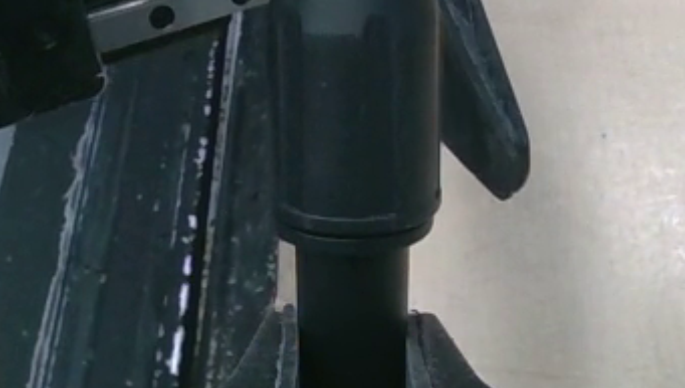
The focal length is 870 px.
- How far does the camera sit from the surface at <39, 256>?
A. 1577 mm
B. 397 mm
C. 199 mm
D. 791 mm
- B.
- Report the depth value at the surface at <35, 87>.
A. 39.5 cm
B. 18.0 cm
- B.
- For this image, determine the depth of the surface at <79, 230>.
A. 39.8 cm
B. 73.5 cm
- A.
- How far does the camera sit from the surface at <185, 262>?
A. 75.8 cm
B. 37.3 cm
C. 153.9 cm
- B.
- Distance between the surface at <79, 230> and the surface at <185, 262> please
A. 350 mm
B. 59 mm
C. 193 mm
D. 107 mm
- B.
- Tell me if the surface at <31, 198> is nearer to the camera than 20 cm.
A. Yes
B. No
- B.
